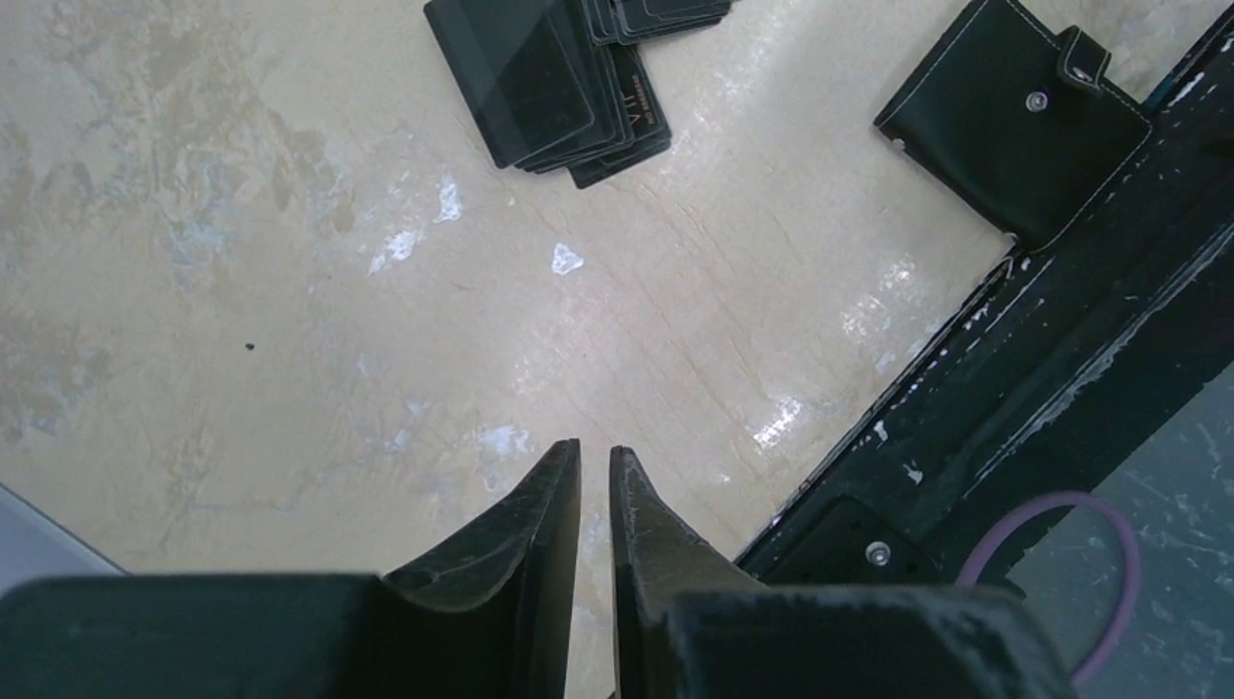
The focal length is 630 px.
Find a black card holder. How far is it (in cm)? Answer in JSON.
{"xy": [1009, 115], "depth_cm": 29.0}
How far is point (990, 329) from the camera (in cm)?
32.1
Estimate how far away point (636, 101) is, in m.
0.312
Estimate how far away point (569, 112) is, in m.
0.303
